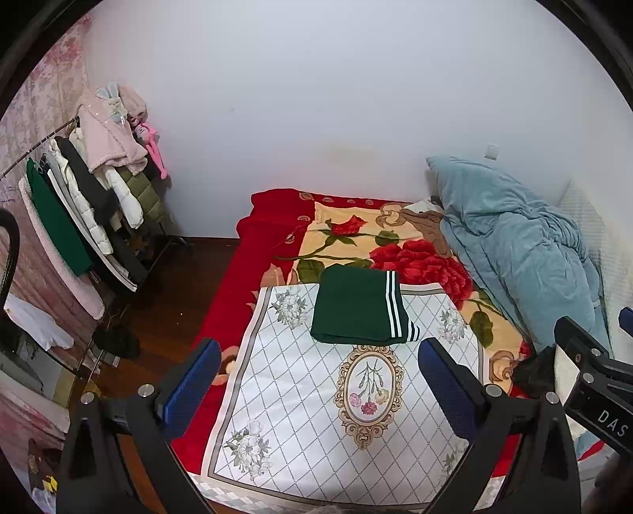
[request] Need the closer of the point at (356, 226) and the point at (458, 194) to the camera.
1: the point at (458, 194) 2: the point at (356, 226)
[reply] 1
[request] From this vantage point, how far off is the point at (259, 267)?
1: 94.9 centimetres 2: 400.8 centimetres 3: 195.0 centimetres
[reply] 1
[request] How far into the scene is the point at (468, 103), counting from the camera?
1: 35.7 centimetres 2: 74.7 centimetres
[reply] 2
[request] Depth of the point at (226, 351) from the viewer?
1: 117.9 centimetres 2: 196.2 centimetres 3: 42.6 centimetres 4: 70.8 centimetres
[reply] 4
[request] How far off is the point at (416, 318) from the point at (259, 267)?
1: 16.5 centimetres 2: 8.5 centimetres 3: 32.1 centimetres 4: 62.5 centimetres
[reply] 4
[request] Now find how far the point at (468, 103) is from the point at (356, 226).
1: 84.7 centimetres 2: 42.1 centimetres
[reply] 1
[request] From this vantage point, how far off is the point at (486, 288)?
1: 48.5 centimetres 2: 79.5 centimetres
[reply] 2
